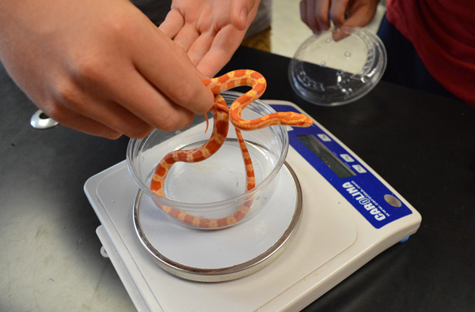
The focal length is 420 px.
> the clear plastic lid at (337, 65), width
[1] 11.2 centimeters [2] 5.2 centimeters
1
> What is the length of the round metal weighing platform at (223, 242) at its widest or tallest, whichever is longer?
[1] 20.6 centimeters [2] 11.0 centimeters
2
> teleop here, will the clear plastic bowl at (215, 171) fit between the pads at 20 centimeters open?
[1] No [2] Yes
2
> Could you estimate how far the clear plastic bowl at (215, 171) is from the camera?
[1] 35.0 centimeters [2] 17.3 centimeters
1
